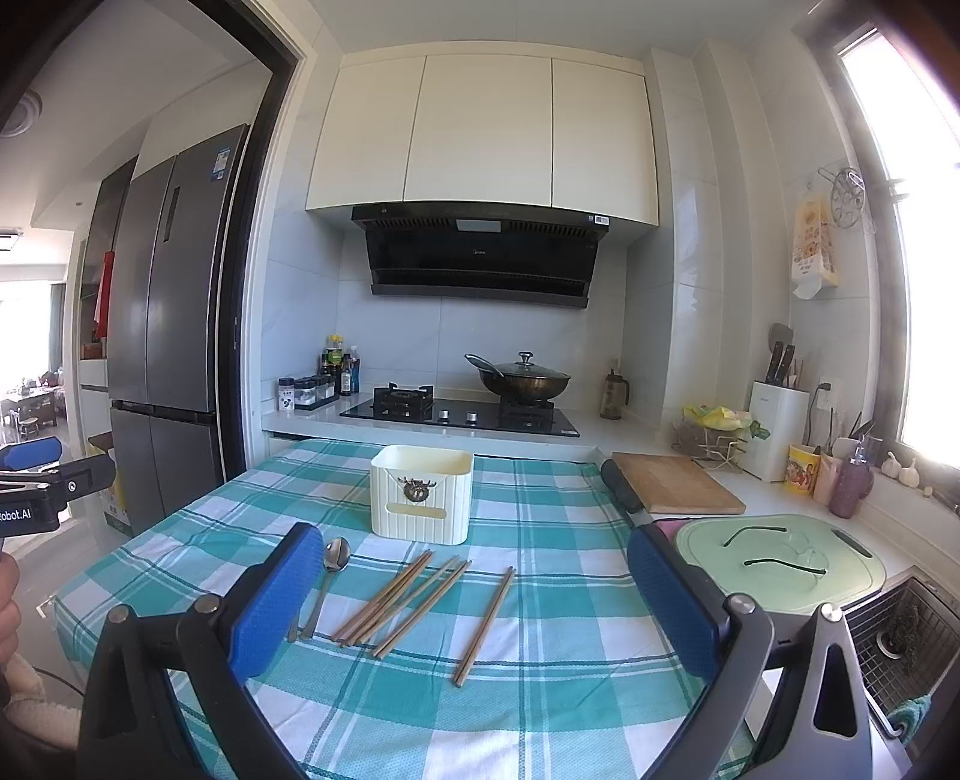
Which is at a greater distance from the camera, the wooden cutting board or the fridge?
fridge
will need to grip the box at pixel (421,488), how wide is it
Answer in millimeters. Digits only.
157
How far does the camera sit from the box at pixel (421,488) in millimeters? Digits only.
544
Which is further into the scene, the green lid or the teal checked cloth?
green lid
